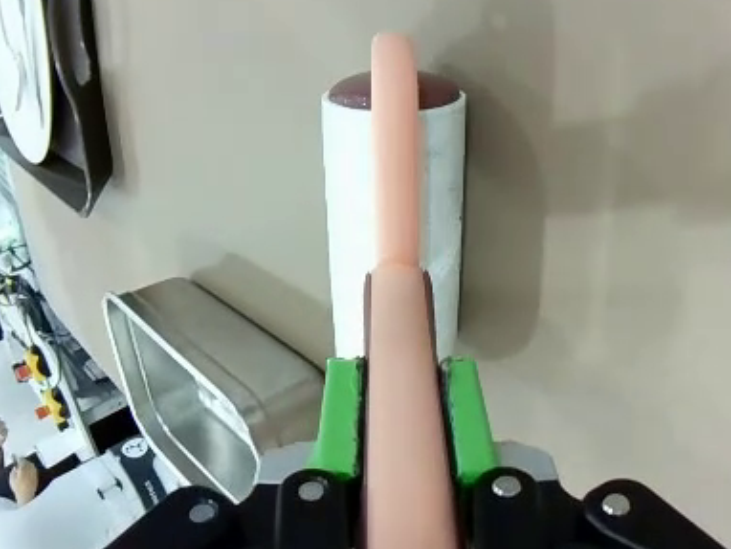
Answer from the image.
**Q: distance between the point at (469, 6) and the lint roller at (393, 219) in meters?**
The distance is about 0.08 m.

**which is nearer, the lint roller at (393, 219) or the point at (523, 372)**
The lint roller at (393, 219), by the look of it.

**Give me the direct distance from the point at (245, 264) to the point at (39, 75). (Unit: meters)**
Looks like 0.31 m.

